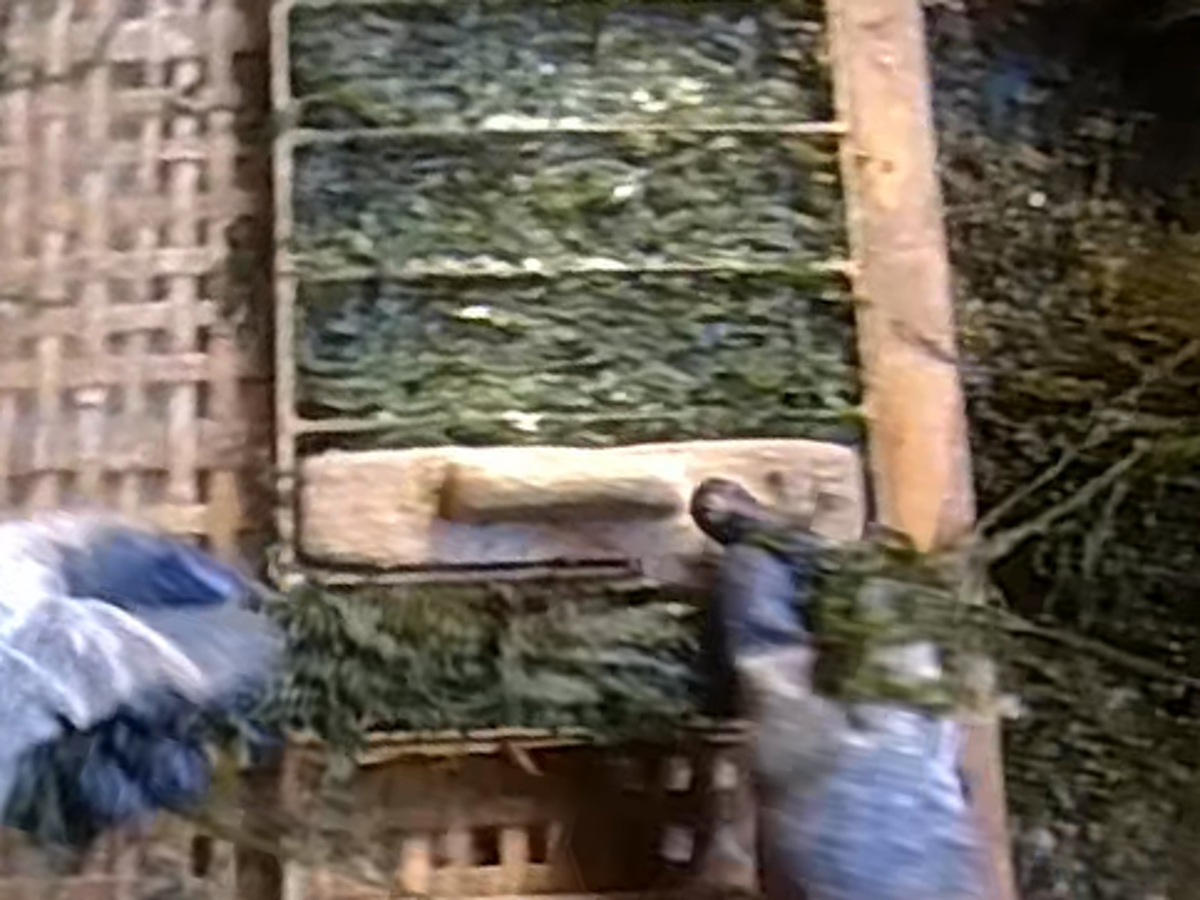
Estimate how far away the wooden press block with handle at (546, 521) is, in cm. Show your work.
Edges: (298, 510), (866, 510)
Real size ≈ 20.9 cm
Size in the image = 866 - 298 = 568 px
Focal length ≈ 1520 px
Depth = focal length × real size / size in the image = 1520 × 20.9 / 568 = 55.9 cm
